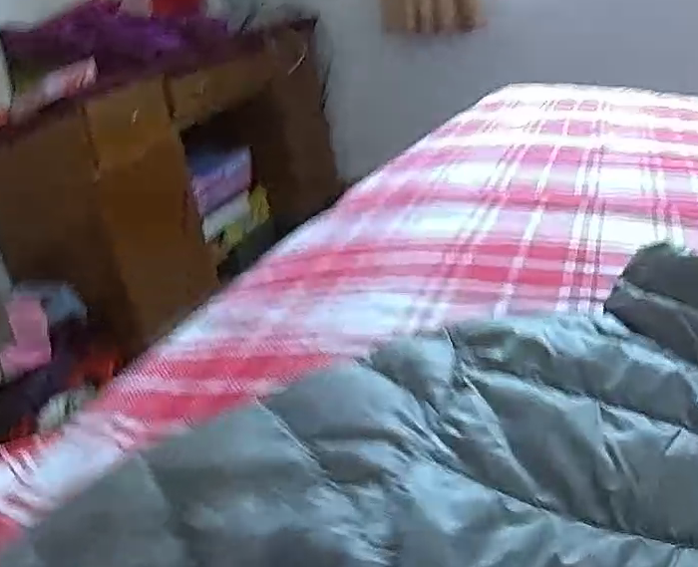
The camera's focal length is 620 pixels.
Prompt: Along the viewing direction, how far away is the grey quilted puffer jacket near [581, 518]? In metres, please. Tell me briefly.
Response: Close to 0.21 m.

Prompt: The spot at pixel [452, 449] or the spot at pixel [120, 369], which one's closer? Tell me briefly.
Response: Closer: the spot at pixel [452, 449]

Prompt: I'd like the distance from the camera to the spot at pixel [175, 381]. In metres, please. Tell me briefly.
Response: I'd estimate 0.41 m.

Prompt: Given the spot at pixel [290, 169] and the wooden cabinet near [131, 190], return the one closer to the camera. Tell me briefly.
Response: That would be the wooden cabinet near [131, 190].

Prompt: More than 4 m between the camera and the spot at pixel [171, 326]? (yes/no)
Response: No.

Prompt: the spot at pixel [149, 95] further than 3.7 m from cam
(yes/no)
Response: No.

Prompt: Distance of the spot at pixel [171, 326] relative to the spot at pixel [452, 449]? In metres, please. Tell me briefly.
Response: approx 1.48 m

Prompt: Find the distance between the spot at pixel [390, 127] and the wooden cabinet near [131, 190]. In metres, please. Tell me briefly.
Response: About 1.07 m.

